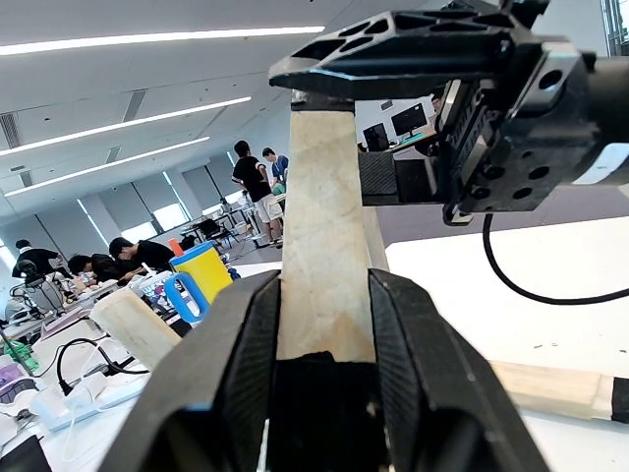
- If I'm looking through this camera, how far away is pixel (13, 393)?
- Approx. 781 millimetres
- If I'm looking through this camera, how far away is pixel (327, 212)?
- Approx. 105 millimetres
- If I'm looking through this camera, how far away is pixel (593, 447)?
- Approx. 211 millimetres
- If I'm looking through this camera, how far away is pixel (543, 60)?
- Approx. 113 millimetres
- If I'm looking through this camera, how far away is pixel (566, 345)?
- Approx. 297 millimetres
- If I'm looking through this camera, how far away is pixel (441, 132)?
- Approx. 167 millimetres
